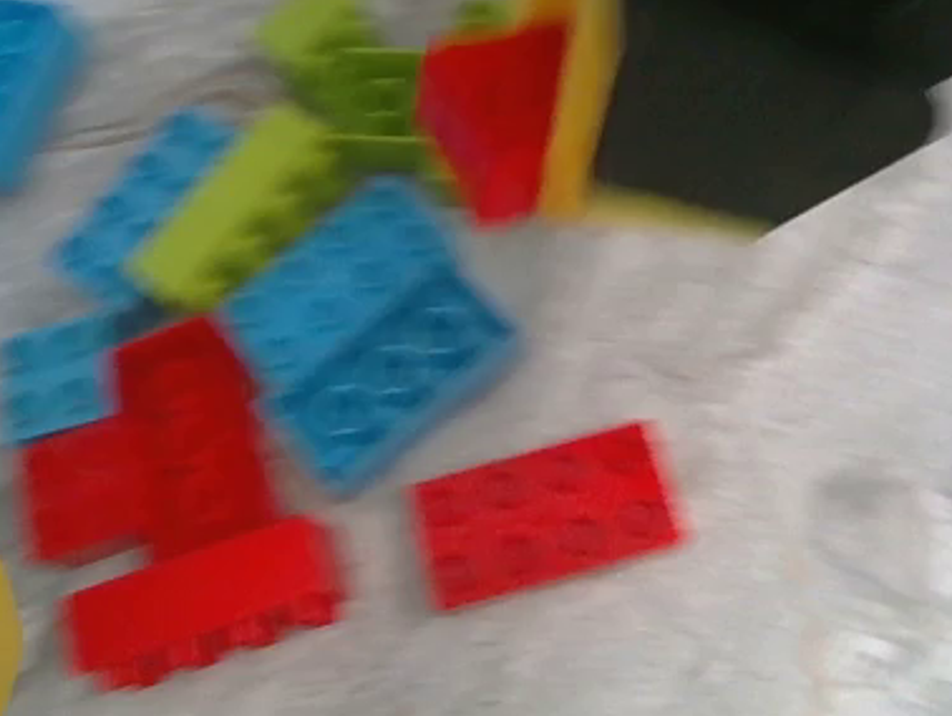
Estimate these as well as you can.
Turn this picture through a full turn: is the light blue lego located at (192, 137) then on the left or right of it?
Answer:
left
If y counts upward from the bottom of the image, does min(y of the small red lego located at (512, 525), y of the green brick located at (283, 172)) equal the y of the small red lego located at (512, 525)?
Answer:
yes
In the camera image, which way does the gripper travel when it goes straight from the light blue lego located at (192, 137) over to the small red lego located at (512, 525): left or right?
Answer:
right
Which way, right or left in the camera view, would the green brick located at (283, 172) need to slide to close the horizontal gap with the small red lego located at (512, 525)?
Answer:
right
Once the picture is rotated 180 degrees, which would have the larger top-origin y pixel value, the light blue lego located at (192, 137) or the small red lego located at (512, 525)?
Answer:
the light blue lego
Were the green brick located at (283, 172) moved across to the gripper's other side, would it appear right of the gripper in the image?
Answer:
yes
